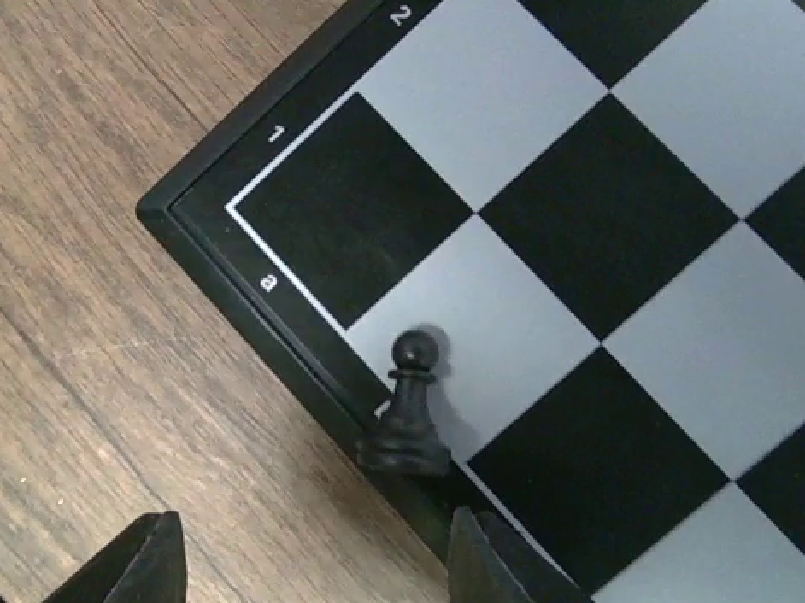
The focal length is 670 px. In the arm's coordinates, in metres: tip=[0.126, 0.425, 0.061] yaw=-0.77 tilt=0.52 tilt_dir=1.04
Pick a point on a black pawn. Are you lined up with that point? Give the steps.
Black pawn: at (400, 444)
Going straight down, the gripper lands at: (344, 491)
Offset right in the image ~ 0.012 m
Offset up in the image ~ 0.013 m
Image right, in the arm's axes = (cos(yaw), sin(yaw)) = (cos(-0.77), sin(-0.77)) = (0.718, -0.696)
Image up, in the arm's axes = (-sin(yaw), cos(yaw)) = (0.696, 0.718)
Move = offset right * image right + offset up * image up = 0.012 * (0.718, -0.696) + 0.013 * (0.696, 0.718) = (0.018, 0.001) m
Goal = tip + move = (0.126, 0.425) + (0.018, 0.001) = (0.144, 0.426) m
Length of the move = sqrt(0.018**2 + 0.001**2) = 0.018 m
Lined up (within 0.02 m)? 0.018 < 0.02, so yes
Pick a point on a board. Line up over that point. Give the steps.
Board: at (559, 151)
Going straight down, the gripper lands at: (344, 491)
Offset right in the image ~ 0.041 m
Offset up in the image ~ 0.064 m
Image right, in the arm's axes = (cos(yaw), sin(yaw)) = (cos(-0.77), sin(-0.77)) = (0.718, -0.696)
Image up, in the arm's axes = (-sin(yaw), cos(yaw)) = (0.696, 0.718)
Move = offset right * image right + offset up * image up = 0.041 * (0.718, -0.696) + 0.064 * (0.696, 0.718) = (0.074, 0.017) m
Goal = tip + move = (0.126, 0.425) + (0.074, 0.017) = (0.200, 0.442) m
Length of the move = sqrt(0.074**2 + 0.017**2) = 0.076 m
Already lined up (within 0.02 m)? 0.076 >= 0.02, so no
